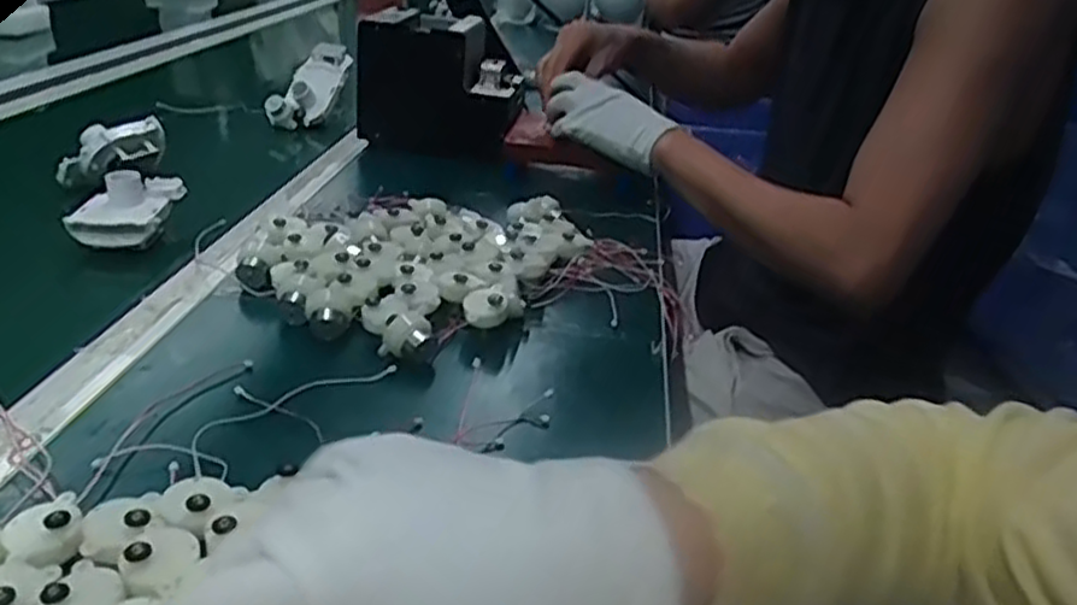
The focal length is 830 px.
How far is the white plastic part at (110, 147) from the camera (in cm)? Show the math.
Edges: (58, 164), (165, 147)
Real span ≈ 10.5 cm
Apparent span = √((165 - 58)² + (164 - 147)²) = 108 px
Distance = focal length × real span / apparent span = 830 × 10.5 / 108 = 80.7 cm
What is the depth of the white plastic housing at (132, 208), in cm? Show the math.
Edges: (62, 222), (187, 189)
Real span ≈ 11.0 cm
Apparent span = √((187 - 62)² + (222 - 189)²) = 129 px
Distance = focal length × real span / apparent span = 830 × 11.0 / 129 = 70.8 cm
